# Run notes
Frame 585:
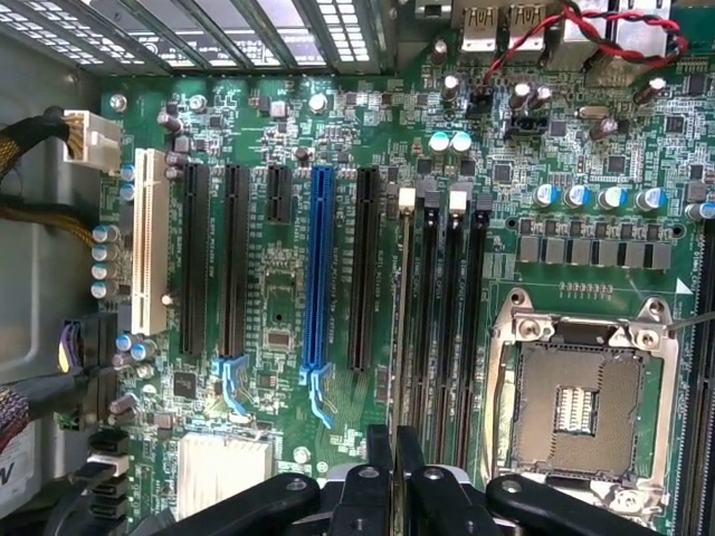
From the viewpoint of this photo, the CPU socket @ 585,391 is 7.5 in away.
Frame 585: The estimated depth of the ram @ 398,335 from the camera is 7.7 in.
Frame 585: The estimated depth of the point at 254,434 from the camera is 8.4 in.
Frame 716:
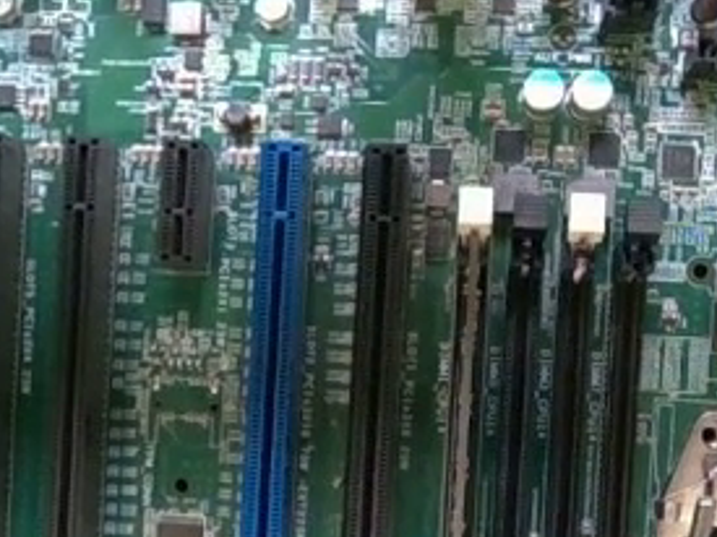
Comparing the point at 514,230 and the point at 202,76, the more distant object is the point at 202,76.
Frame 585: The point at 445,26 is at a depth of 7.2 in.
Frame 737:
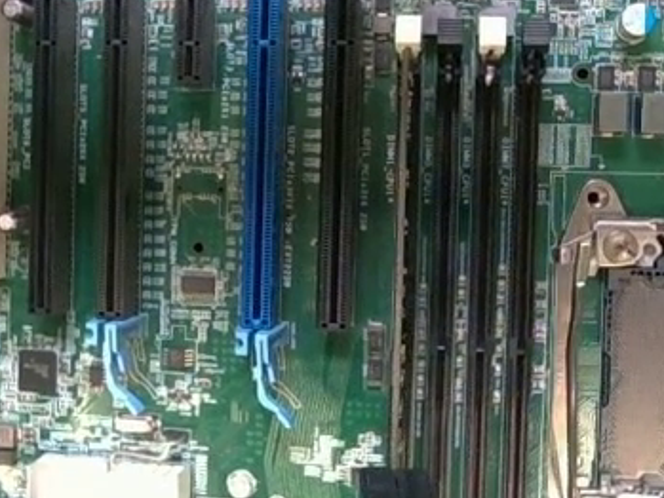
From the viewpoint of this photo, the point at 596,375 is 7.8 in away.
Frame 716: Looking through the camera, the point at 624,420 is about 7.9 in away.
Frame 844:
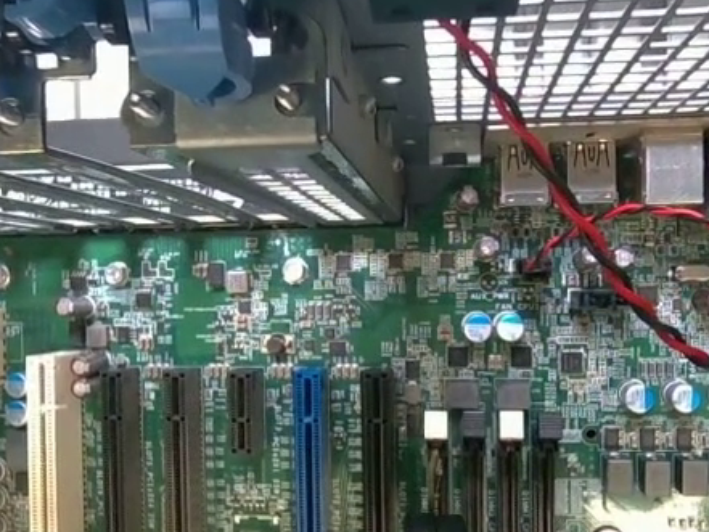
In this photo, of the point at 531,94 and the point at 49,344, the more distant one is the point at 49,344.
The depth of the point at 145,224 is 7.7 in.
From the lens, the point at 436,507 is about 7.3 in away.
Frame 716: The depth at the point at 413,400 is 8.2 in.
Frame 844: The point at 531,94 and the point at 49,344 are 6.6 in apart.
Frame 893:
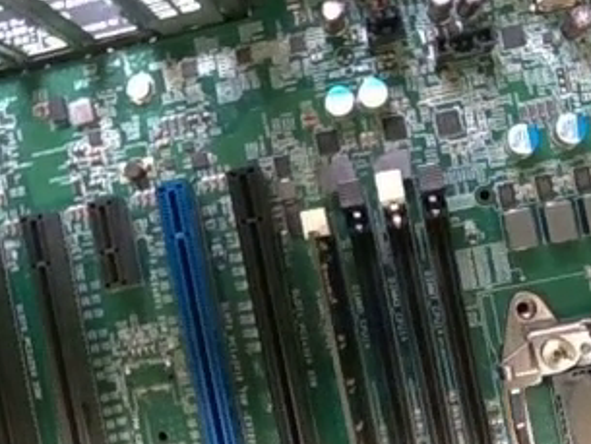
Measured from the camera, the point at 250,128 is 8.6 in away.
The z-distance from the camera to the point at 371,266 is 8.2 in.
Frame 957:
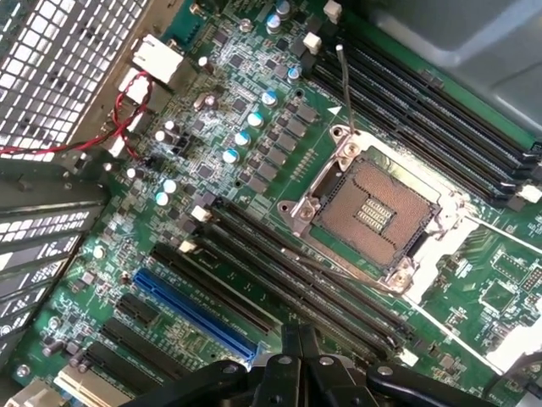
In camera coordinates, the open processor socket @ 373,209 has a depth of 8.1 in.
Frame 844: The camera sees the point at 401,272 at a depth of 7.6 in.
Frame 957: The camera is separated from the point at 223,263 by 7.9 in.
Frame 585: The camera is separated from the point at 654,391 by 7.3 in.
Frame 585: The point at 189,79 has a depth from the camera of 8.2 in.
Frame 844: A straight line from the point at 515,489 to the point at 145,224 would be 5.4 in long.
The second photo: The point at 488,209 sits 7.6 in from the camera.
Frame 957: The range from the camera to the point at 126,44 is 6.7 in.
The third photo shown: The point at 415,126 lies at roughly 7.8 in from the camera.
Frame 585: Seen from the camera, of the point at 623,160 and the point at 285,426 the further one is the point at 285,426.
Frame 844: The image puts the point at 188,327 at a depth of 8.0 in.
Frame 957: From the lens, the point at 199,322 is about 8.1 in away.
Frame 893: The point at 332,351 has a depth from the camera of 8.3 in.
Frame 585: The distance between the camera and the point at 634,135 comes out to 7.1 in.
